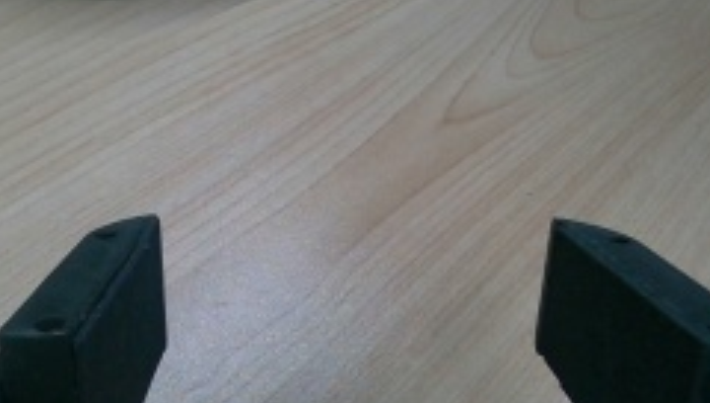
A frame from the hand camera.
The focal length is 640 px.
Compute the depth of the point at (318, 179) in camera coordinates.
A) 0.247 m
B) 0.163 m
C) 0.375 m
B)
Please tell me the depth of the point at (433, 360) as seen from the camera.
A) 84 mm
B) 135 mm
B)
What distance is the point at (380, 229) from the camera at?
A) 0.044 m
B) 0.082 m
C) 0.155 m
C)
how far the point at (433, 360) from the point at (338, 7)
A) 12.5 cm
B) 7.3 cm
A)
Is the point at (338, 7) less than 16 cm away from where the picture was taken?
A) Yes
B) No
B)
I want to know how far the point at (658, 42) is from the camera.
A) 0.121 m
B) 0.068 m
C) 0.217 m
C)
